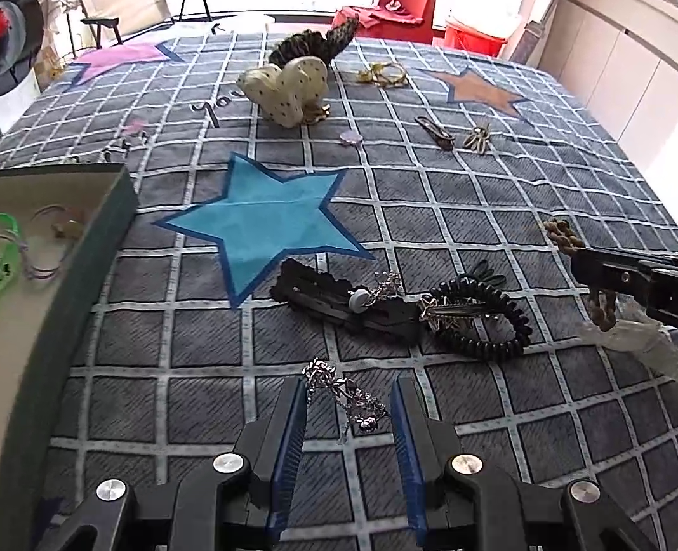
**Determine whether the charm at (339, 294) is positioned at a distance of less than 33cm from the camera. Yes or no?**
Yes

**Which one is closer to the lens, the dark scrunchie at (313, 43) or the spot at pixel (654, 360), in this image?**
spot at pixel (654, 360)

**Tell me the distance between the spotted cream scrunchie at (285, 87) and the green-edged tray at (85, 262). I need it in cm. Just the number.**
20.7

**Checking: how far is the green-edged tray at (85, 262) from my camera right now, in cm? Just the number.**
18.0

